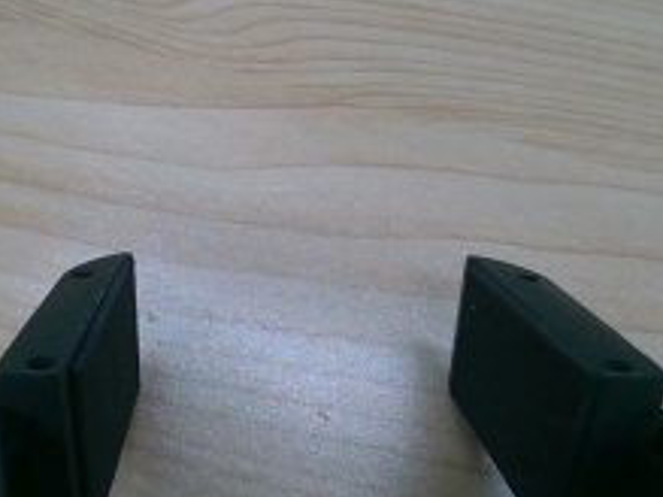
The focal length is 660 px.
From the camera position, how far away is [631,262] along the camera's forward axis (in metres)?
0.130

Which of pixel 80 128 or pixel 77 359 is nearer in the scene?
pixel 77 359

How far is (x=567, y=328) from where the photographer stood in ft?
0.255

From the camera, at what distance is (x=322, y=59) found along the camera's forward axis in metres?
0.150

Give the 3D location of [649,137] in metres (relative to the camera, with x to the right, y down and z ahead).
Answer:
(0.065, -0.023, 0.148)

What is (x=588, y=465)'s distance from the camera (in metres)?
0.071

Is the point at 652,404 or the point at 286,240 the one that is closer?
the point at 652,404

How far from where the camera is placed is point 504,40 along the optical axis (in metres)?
0.160

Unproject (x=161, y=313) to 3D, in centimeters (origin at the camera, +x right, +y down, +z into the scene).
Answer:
(-3.0, 1.1, 11.2)

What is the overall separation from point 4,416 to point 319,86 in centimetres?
10.3

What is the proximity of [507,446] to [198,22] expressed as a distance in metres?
0.115

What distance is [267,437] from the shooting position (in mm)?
103

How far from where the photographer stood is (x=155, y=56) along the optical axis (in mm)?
145

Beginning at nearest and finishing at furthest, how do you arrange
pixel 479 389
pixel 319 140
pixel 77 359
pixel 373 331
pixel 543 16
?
pixel 77 359 < pixel 479 389 < pixel 373 331 < pixel 319 140 < pixel 543 16

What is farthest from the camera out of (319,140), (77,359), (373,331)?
(319,140)

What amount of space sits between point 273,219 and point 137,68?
49 mm

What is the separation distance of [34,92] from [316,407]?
0.295 feet

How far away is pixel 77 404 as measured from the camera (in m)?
0.064

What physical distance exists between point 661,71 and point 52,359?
14.8 cm

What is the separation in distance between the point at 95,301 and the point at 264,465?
0.133 feet

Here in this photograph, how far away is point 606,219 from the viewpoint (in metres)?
0.135

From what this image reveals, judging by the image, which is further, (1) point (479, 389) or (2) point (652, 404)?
(1) point (479, 389)

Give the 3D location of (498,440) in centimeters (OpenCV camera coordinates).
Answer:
(2.1, 2.4, 8.6)
